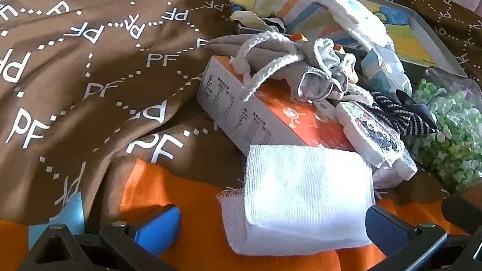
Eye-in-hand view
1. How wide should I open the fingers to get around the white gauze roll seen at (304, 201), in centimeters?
6.2 cm.
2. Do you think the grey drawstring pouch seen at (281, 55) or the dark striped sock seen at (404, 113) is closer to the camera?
The grey drawstring pouch.
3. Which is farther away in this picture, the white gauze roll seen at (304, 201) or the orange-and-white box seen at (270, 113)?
The orange-and-white box.
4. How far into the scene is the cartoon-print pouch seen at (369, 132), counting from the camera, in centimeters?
19.8 cm.
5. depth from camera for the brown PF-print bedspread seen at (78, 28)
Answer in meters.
0.192 m.
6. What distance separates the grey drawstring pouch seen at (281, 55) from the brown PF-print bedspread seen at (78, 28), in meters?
0.182 m.
